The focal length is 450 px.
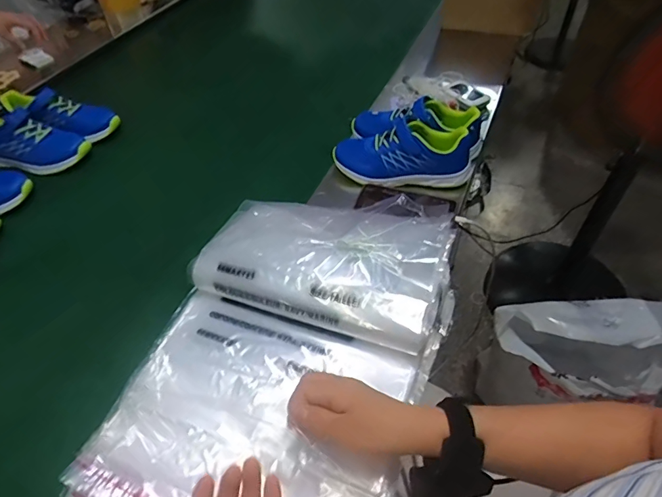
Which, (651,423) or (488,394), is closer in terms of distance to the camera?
(651,423)

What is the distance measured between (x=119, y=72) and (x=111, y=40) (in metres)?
0.144

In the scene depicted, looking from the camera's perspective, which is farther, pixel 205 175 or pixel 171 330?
pixel 205 175

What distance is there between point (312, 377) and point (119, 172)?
24.36 inches

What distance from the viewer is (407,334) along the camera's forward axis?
0.477 meters

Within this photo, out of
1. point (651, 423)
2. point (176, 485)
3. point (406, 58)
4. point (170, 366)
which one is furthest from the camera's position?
point (406, 58)

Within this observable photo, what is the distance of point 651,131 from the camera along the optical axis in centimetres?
87.5

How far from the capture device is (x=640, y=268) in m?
1.379

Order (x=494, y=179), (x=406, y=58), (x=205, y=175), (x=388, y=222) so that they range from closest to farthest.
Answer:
1. (x=388, y=222)
2. (x=205, y=175)
3. (x=406, y=58)
4. (x=494, y=179)

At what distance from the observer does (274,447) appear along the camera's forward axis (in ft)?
1.472

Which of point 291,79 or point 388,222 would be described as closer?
point 388,222

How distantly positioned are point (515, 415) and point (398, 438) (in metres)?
0.102

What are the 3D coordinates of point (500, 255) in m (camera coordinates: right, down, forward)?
(0.558, 0.023, 1.480)

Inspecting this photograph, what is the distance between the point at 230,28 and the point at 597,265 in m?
1.585

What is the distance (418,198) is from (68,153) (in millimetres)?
670

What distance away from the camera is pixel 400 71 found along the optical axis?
39.37 inches

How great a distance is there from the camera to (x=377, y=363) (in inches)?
19.12

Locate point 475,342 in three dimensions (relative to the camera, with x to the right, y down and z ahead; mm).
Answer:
(408, 265, 1271)

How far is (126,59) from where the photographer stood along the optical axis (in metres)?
1.491

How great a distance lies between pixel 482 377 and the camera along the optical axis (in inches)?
45.24

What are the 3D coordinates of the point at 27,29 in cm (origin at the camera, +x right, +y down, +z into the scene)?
(-77.1, -55.4, 113.9)

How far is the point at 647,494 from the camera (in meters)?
0.231

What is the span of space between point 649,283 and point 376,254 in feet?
4.172
